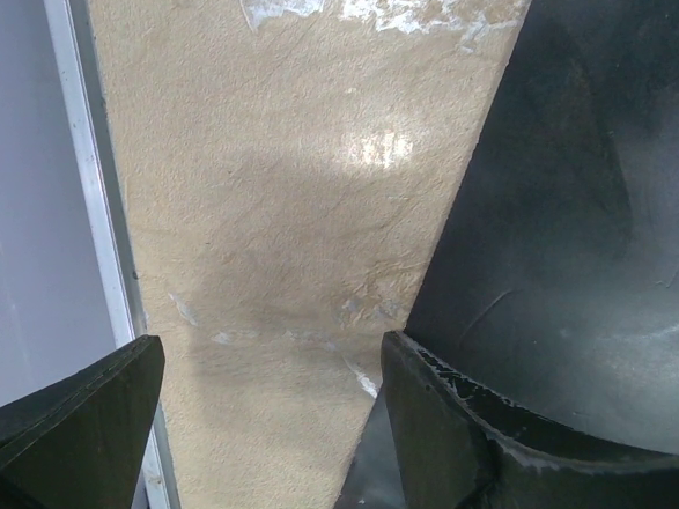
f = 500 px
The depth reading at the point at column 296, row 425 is 17 cm.
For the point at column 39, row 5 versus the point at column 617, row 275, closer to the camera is the point at column 617, row 275.
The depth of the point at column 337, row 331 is 16 cm.
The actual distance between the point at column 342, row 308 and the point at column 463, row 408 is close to 7 cm.
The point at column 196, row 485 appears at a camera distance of 19 cm.
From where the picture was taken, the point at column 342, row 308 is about 15 cm away.
